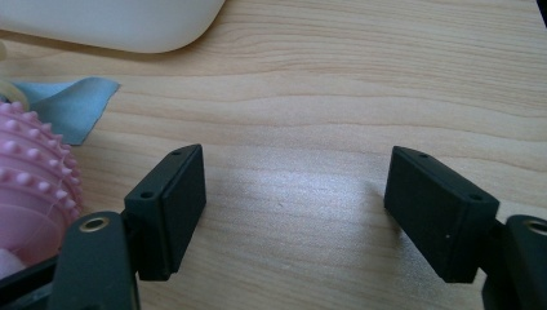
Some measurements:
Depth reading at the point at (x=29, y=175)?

6.8 centimeters

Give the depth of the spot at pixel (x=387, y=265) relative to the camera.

9.4 centimeters

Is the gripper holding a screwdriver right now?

No, there is nothing between its jaws.

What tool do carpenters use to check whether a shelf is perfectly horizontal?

A spirit level

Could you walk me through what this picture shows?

Two dark gripper jaws are held apart over a light wood-grain surface, with nothing between them but a patch of reflected light. On the left is a pink object covered in rounded bumps, next to a piece of blue material. Part of a smooth white object with a rounded corner shows at the top left.

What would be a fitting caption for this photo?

An open gripper waits above a pale wooden surface, with a bumpy pink object off to one side.

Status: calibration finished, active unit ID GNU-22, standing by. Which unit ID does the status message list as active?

The active unit ID is GNU-22.

